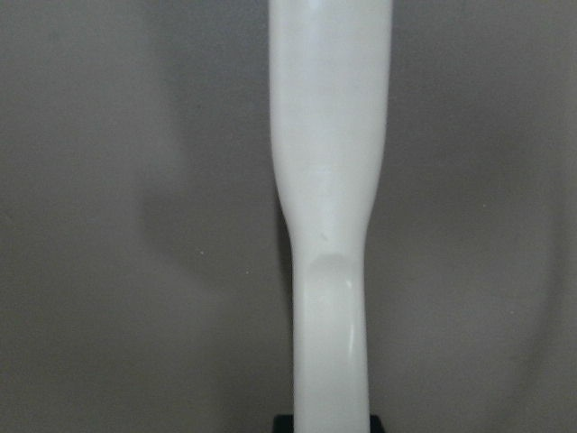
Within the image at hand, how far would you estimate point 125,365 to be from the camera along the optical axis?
232 mm

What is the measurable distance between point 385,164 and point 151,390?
17.9cm

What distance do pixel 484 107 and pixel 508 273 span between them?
0.088 metres

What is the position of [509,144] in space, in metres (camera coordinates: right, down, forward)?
(0.111, -0.035, 0.209)

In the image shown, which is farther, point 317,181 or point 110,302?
point 110,302

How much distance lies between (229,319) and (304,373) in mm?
99

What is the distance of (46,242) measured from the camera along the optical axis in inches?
8.68

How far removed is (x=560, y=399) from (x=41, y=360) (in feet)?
0.959

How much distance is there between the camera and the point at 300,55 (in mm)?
136

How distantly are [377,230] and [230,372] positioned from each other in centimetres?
11.3

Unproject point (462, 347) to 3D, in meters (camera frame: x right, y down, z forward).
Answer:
(0.095, 0.073, 0.229)

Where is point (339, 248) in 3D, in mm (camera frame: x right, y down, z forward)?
(16, 11, 137)

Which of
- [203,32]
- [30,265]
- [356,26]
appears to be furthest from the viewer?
[30,265]

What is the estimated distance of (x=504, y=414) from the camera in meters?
0.235

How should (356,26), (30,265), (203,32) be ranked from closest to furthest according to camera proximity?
(356,26) → (203,32) → (30,265)

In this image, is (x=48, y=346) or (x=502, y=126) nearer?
(x=502, y=126)

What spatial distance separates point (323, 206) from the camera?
0.447ft

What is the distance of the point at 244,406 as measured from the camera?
0.236 m

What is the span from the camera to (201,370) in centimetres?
23.2

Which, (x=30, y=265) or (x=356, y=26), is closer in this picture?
(x=356, y=26)

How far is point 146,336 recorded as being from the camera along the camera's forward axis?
229mm

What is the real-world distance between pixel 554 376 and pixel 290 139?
20.9cm

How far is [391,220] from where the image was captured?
0.217 metres
